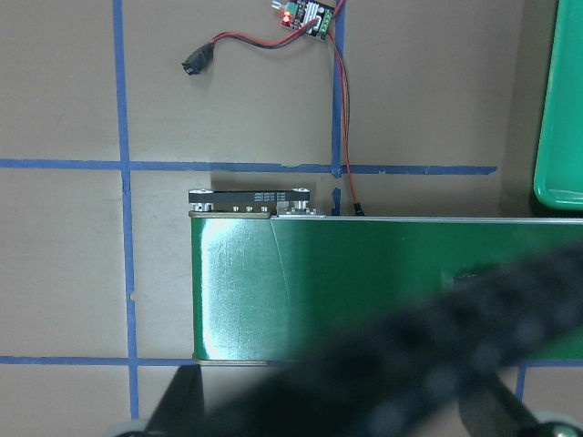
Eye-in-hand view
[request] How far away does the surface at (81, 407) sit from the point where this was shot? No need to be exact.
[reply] About 523 millimeters.
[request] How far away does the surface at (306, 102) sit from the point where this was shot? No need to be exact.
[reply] About 472 millimeters.
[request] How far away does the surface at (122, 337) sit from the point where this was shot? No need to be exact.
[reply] About 510 millimeters.
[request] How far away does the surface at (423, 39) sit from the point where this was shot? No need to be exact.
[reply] About 464 millimeters.
